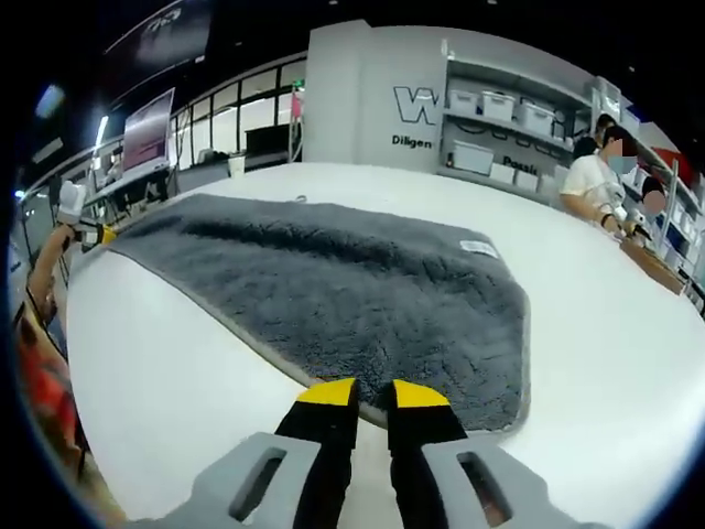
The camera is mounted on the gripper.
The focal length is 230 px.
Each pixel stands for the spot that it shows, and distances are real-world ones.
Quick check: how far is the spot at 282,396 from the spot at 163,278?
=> 20.8 cm
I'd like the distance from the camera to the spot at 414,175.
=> 86.9 cm
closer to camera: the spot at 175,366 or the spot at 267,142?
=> the spot at 175,366
